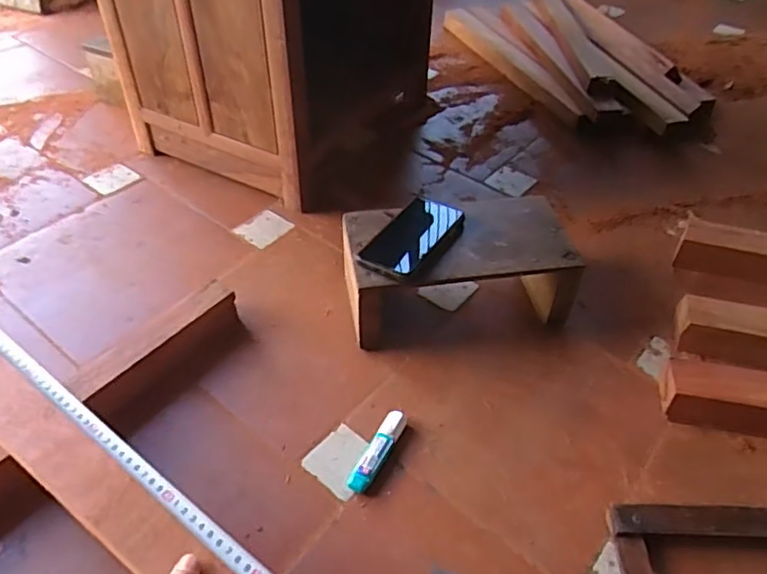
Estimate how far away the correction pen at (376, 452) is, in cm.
70.3
